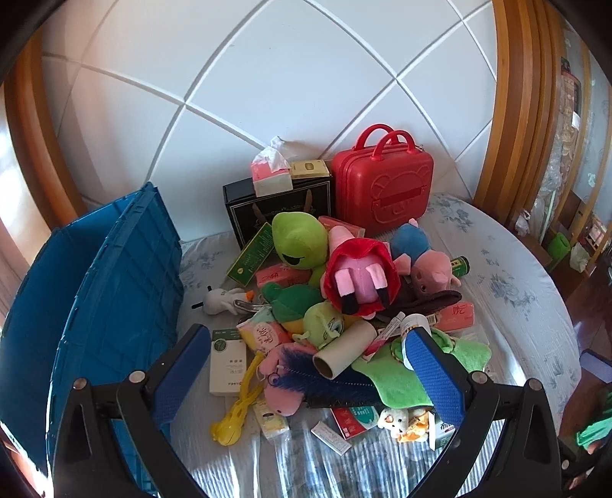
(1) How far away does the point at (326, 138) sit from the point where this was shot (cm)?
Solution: 61.5
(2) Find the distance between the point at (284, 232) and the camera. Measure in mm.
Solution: 433
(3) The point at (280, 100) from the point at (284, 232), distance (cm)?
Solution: 37.7
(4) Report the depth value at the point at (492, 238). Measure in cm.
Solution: 61.3
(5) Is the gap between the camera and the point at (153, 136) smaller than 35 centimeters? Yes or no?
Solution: No.
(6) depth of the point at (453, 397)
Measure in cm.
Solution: 6.2
